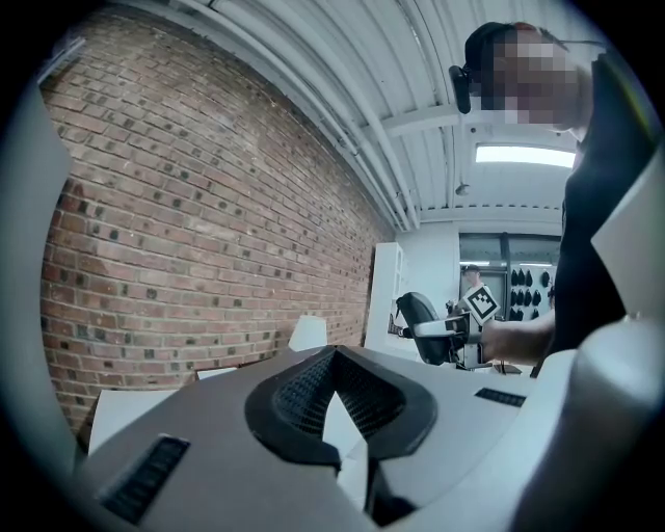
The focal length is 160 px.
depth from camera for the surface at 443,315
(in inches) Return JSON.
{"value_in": 85.1}
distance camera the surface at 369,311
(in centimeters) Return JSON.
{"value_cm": 175.4}
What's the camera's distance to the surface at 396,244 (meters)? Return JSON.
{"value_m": 1.787}
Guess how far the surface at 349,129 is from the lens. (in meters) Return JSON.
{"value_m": 1.055}
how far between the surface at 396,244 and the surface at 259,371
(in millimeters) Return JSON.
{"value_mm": 1920}
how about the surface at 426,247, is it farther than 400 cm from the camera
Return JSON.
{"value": false}
